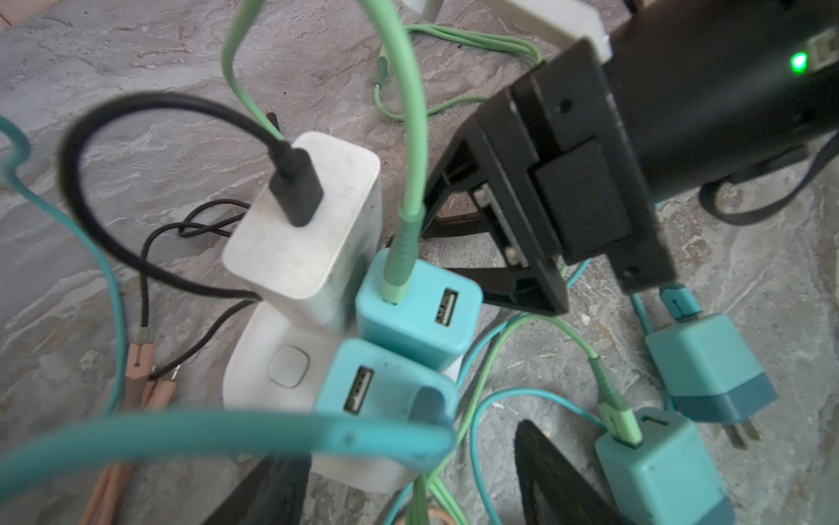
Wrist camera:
Relative to the gripper, where exactly is the teal charger at x=424, y=329: left/right, above/below, ahead/behind?
[A] 0.4 cm right, 3.3 cm up and 0.9 cm forward
[B] 0.4 cm right, 3.3 cm down and 0.9 cm forward
A
What translation of the gripper, in its own frame, lands the fingertips on the white plastic socket block at x=304, y=267?
[A] 3.0 cm left, 5.0 cm up and 1.5 cm forward
[B] 3.0 cm left, 5.0 cm down and 1.5 cm forward
[C] 3.0 cm right, 5.0 cm down and 1.5 cm forward
[D] 3.0 cm right, 5.0 cm up and 1.5 cm forward
A
